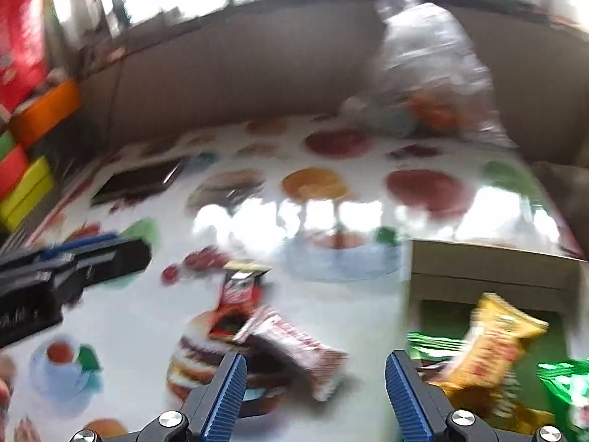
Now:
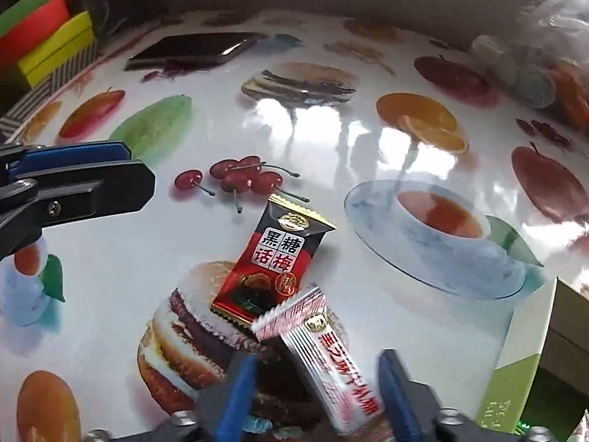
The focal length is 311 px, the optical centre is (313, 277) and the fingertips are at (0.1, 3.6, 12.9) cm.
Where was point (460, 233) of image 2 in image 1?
[354, 246]
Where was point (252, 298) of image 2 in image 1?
[232, 322]
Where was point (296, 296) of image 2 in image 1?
[256, 311]
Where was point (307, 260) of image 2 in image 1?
[258, 290]
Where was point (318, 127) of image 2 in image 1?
[248, 214]
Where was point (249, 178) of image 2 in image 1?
[211, 259]
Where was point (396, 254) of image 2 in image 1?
[313, 273]
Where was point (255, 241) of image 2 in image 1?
[224, 291]
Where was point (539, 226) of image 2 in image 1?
[418, 218]
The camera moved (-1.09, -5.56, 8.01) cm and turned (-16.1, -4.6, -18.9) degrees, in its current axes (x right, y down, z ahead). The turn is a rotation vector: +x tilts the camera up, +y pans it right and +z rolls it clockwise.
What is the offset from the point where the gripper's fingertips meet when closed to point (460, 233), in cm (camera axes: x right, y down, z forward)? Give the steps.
Same point in image 1: (354, 246)
Lens distortion: large, but it mostly cancels out here
Corrected for the turn = (354, 246) rotated by (16.1, 4.6, 18.9) degrees = (407, 174)
Parallax in y = 174 - 233 = -59 px
Pixels from centre = 174 - 277 = -103 px
Depth = (focal length * move down - pixels from centre * move ahead) / parallax = (311 * (-5.56) - (-103) * 8.01) / (-59) = (-1729.16 - (-825.03)) / (-59) = -904.13 / (-59) = 15.3 cm
Right of the camera ≈ 7.9 cm
Down from the camera ≈ -2.4 cm
Offset = (right, down, depth) - fingertips = (7.9, -2.4, 15.3) - (0.1, 3.6, 12.9) = (7.8, -6.0, 2.4) cm
Would closing now pinch that exact spot? no
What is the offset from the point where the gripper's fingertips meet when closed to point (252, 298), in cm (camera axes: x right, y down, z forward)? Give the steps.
Same point in image 1: (232, 322)
Lens distortion: small
Corrected for the turn = (232, 322) rotated by (16.1, 4.6, 18.9) degrees = (261, 211)
Parallax in y = 211 - 298 = -87 px
Pixels from centre = 211 - 277 = -66 px
Depth = (focal length * move down - pixels from centre * move ahead) / parallax = (311 * (-5.56) - (-66) * 8.01) / (-87) = (-1729.16 - (-528.66)) / (-87) = -1200.5 / (-87) = 13.8 cm
Right of the camera = (x - centre x) * depth / focal length = (252 - 313) * 13.8 / 311 = -2.7 cm
Down from the camera = (y - centre y) * depth / focal length = (298 - 277) * 13.8 / 311 = 0.9 cm
Offset = (right, down, depth) - fingertips = (-2.7, 0.9, 13.8) - (0.1, 3.6, 12.9) = (-2.8, -2.7, 0.9) cm
Would closing now pinch that exact spot? no
